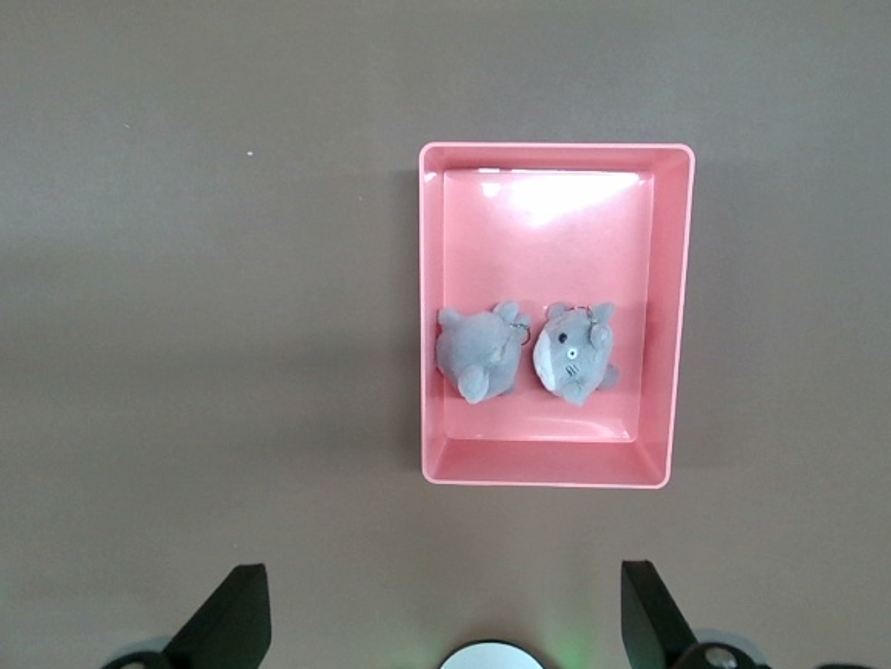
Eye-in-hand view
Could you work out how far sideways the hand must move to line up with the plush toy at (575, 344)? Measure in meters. Should be 0.103 meters to the right.
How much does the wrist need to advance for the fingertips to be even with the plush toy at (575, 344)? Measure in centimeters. About 41.7 centimeters along the axis.
